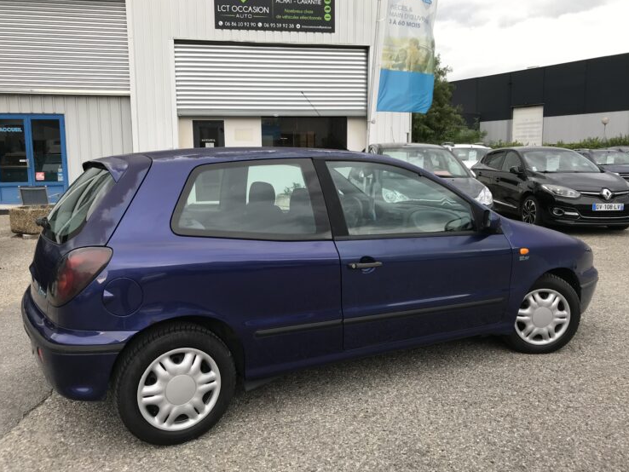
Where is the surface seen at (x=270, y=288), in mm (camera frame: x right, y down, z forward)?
(-237, 282, 2914)

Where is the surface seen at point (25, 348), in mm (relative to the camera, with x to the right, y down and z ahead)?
(-2252, 872, 4199)

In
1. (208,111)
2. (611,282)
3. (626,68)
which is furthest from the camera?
(626,68)

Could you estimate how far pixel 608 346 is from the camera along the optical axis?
4099mm

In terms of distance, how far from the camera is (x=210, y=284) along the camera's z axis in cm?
276

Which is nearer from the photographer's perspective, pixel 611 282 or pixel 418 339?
pixel 418 339

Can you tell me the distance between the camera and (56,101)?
13091 mm

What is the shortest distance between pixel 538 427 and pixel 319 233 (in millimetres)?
1591

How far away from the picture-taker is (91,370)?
259cm

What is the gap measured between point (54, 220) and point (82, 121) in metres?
11.2

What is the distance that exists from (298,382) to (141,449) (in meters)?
1.10

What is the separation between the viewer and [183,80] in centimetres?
1345

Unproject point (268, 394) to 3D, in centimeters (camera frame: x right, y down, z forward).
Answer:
(-29, 99, 339)

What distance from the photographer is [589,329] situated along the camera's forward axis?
14.7ft

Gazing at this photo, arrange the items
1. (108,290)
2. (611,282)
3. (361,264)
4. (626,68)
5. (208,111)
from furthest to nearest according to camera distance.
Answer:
(626,68) > (208,111) > (611,282) > (361,264) > (108,290)

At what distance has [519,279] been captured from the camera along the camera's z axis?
373cm

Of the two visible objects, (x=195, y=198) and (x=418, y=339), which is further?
(x=418, y=339)

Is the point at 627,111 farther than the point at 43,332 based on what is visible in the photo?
Yes

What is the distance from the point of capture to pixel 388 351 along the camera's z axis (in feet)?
11.1

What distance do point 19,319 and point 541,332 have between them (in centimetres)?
448

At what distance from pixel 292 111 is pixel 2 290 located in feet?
31.4

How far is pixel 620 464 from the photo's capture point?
2.59 meters

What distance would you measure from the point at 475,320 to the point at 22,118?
42.2 feet
